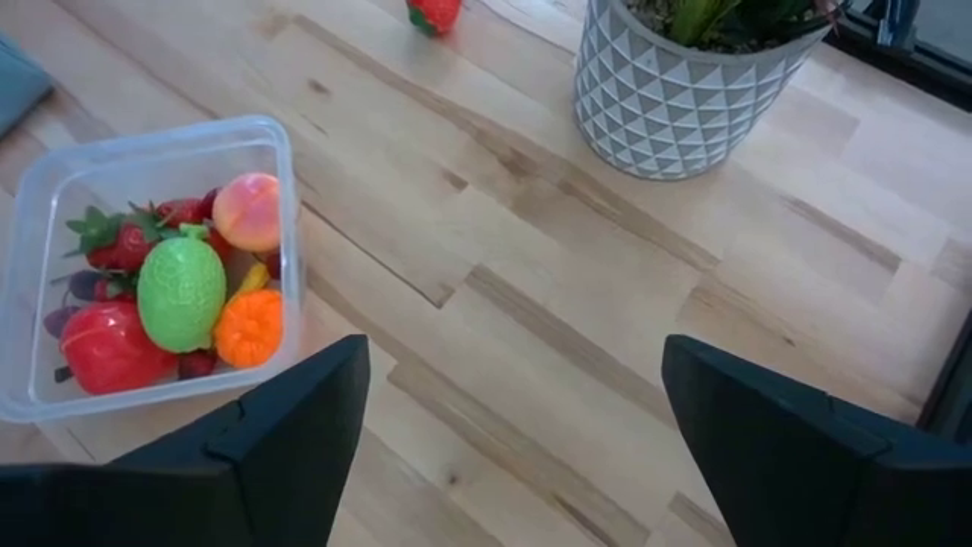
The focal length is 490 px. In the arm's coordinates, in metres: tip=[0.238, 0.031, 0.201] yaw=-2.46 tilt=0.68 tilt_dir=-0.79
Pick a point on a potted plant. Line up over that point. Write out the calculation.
Potted plant: pixel (691, 84)
Going straight down, the gripper lands at: (527, 407)
Offset right in the image ≈ 0.094 m
Offset up in the image ≈ 0.165 m
Image right, in the arm's axes = (cos(yaw), sin(yaw)) = (cos(-2.46), sin(-2.46)) = (-0.777, -0.630)
Image up, in the arm's axes = (-sin(yaw), cos(yaw)) = (0.630, -0.777)
Move = offset right × image right + offset up × image up = 0.094 × (-0.777, -0.630) + 0.165 × (0.630, -0.777) = (0.031, -0.187) m
Target = tip + move = (0.238, 0.031) + (0.031, -0.187) = (0.269, -0.156) m
Distance to move = √(0.031² + (-0.187)²) = 0.190 m
Lined up to begin with (within 0.02 m)? 0.190 ≥ 0.02, so no
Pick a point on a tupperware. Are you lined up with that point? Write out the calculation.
Tupperware: pixel (145, 274)
Going straight down, the gripper lands at: (527, 407)
Offset right in the image ≈ -0.225 m
Offset up in the image ≈ 0.074 m
Image right, in the arm's axes = (cos(yaw), sin(yaw)) = (cos(-2.46), sin(-2.46)) = (-0.777, -0.630)
Image up, in the arm's axes = (-sin(yaw), cos(yaw)) = (0.630, -0.777)
Move = offset right × image right + offset up × image up = -0.225 × (-0.777, -0.630) + 0.074 × (0.630, -0.777) = (0.221, 0.084) m
Target = tip + move = (0.238, 0.031) + (0.221, 0.084) = (0.459, 0.115) m
Distance to move = √(0.221² + 0.084²) = 0.236 m
Lined up (within 0.02 m)? 0.236 ≥ 0.02, so no
